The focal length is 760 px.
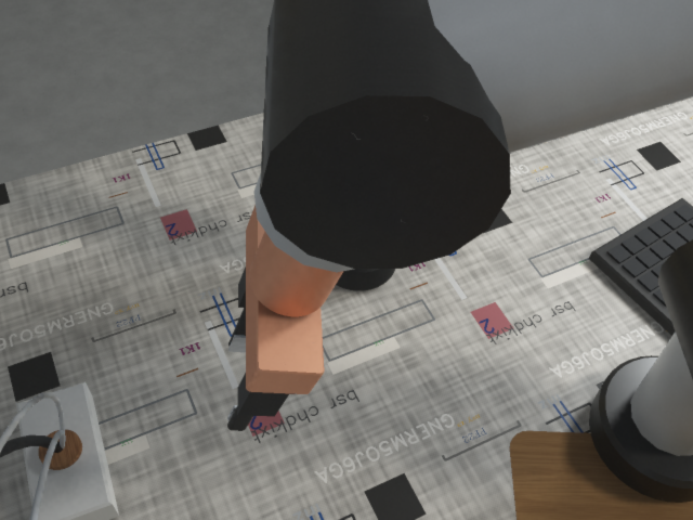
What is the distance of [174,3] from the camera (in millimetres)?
1984

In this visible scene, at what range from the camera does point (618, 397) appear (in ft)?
1.901

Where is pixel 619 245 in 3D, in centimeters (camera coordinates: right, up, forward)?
(25.6, 1.4, 69.9)

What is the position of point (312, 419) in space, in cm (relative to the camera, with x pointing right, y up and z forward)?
(-2.7, -12.7, 60.1)

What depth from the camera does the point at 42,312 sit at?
657 mm

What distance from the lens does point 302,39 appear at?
0.256m

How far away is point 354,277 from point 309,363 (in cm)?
28.9

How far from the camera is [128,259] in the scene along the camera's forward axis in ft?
2.280

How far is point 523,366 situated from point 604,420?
0.087 metres

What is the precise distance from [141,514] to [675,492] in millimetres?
389

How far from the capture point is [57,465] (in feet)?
1.772

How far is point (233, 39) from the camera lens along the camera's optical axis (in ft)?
6.226

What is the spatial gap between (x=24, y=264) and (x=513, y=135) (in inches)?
21.67

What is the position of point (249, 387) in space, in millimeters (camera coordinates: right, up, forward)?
(-49, -64, 382)

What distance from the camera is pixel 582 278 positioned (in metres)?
0.695

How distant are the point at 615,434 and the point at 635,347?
11.7cm

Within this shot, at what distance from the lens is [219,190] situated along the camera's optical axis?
0.752 meters
